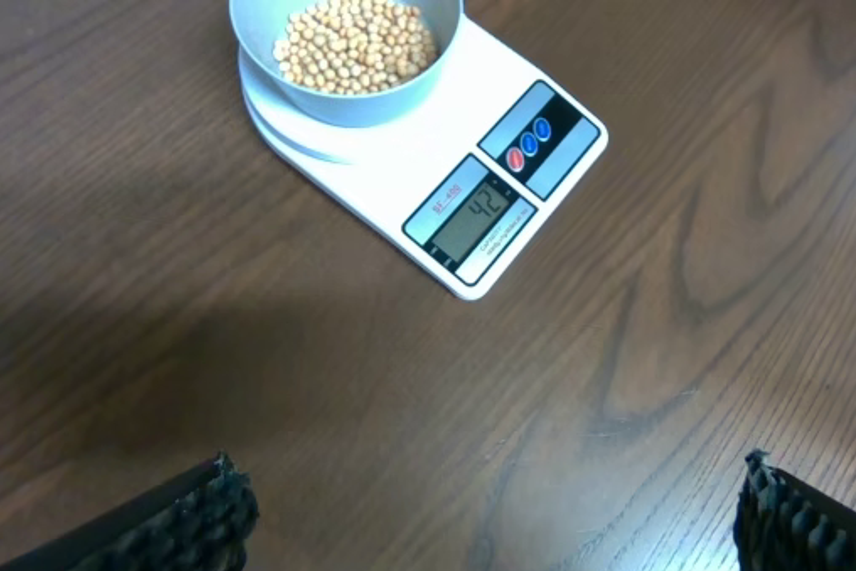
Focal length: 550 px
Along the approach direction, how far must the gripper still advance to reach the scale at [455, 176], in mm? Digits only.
264
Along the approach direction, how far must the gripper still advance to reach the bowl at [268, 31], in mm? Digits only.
276
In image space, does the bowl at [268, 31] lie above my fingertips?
yes
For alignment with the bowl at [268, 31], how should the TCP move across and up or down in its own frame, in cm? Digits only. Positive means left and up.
(13.2, 7.5)
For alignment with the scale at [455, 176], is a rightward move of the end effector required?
no
